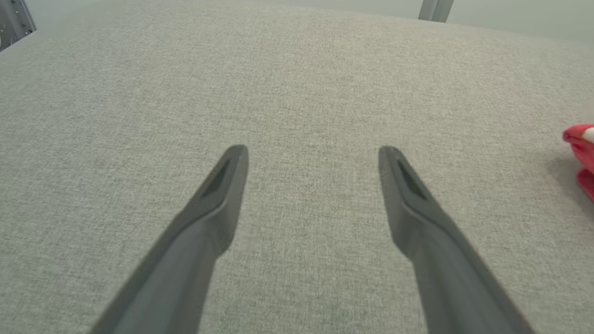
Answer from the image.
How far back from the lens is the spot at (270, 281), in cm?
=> Estimated at 15.9 centimetres.
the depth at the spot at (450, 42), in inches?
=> The depth is 13.0 inches.
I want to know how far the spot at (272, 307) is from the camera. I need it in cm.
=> It's 15.3 centimetres away.
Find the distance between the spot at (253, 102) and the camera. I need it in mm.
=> Roughly 238 millimetres from the viewpoint.
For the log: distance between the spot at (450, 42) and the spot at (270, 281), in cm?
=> Around 30.6 centimetres.
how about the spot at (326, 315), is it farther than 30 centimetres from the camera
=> Nope.
